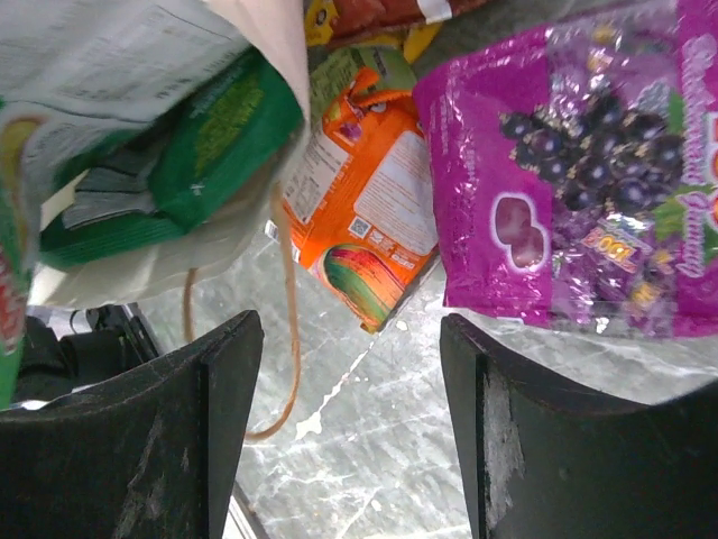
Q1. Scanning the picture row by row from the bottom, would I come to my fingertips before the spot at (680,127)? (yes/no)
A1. Yes

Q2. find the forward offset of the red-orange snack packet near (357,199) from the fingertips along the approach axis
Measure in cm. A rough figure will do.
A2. Approx. 13cm

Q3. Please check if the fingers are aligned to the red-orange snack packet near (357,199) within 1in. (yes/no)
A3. No

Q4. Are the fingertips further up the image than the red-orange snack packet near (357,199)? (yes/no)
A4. No

